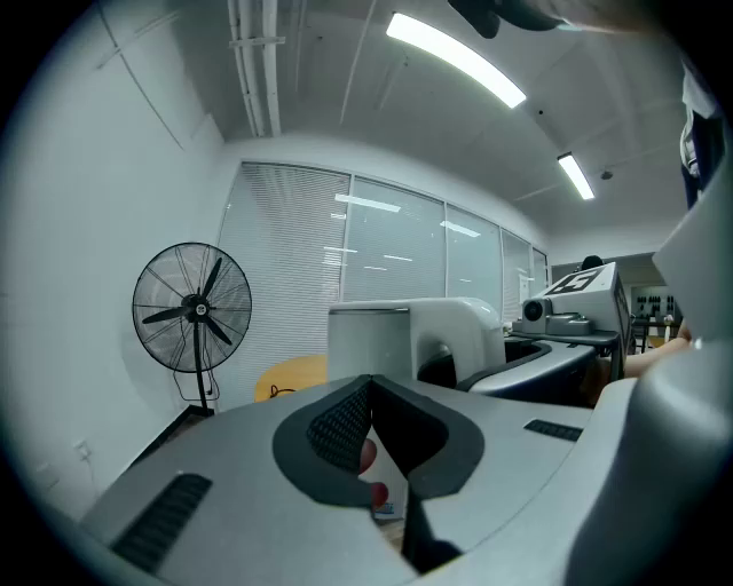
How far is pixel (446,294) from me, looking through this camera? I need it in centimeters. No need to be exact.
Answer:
Depth: 173 centimeters.
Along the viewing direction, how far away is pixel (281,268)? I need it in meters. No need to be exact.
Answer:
I'd say 1.29 meters.
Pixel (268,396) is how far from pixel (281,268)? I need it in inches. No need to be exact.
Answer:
Best guess: 39 inches.
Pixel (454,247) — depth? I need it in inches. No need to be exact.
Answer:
About 71 inches from the camera.
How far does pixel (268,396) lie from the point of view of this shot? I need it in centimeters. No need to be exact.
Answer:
I'd estimate 57 centimeters.
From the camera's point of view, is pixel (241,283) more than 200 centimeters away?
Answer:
No.
